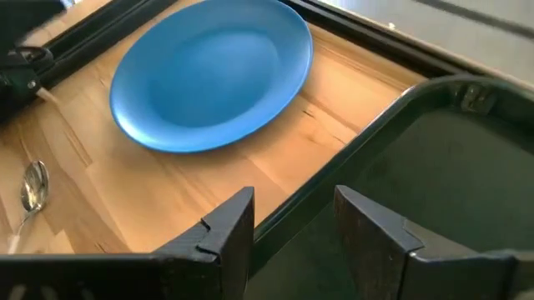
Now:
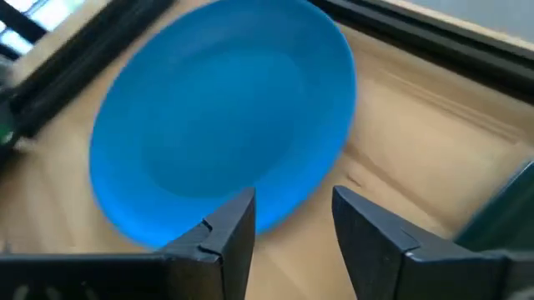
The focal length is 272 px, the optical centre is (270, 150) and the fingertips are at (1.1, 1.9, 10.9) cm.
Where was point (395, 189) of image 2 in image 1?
[335, 119]
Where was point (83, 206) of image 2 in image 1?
[99, 136]
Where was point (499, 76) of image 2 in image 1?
[400, 55]
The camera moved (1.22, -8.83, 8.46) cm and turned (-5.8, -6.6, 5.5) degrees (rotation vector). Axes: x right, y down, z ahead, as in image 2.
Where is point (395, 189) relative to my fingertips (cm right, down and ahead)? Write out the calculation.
Match in image 1: (335, 119)
Lens distortion: small
With the camera's turn undone = (335, 119) rotated by (5.8, 6.6, -5.5) degrees = (366, 81)
Shift in y = 81 - 189 = -108 px
Pixels from centre = 81 - 150 = -69 px
Depth = (focal length · move down - pixels from centre · move ahead) / shift = (272 · (-8.83) - (-69) · 8.46) / (-108) = (-2401.76 - (-583.74)) / (-108) = -1818.02 / (-108) = 16.8 cm
Right of the camera = (x - centre x) · depth / focal length = (395 - 270) · 16.8 / 272 = 7.7 cm
Down from the camera = (y - centre y) · depth / focal length = (189 - 150) · 16.8 / 272 = 2.4 cm
From the fingertips = (right, down, depth) - fingertips = (7.7, 2.4, 16.8) - (1.1, 1.9, 10.9) = (6.6, 0.5, 5.9) cm
Would closing now pinch that exact spot? no
